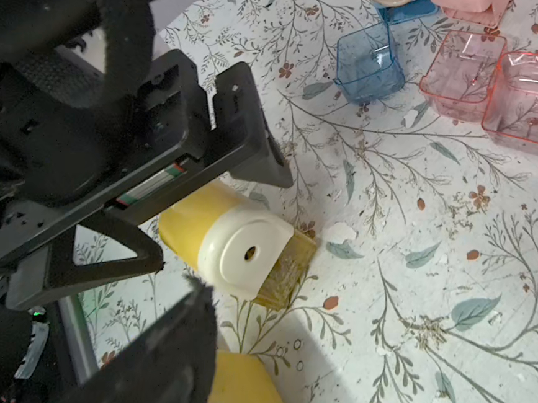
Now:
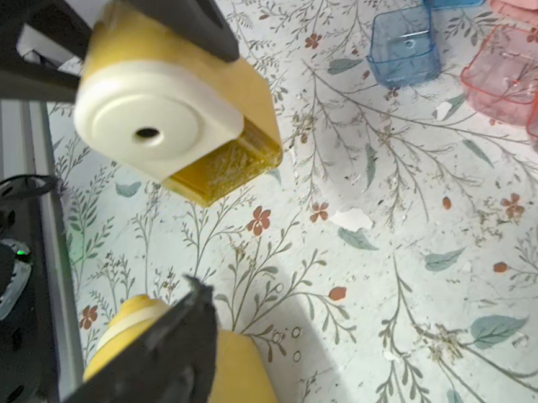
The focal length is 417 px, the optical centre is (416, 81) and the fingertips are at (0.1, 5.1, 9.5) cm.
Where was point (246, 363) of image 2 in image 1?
[253, 377]
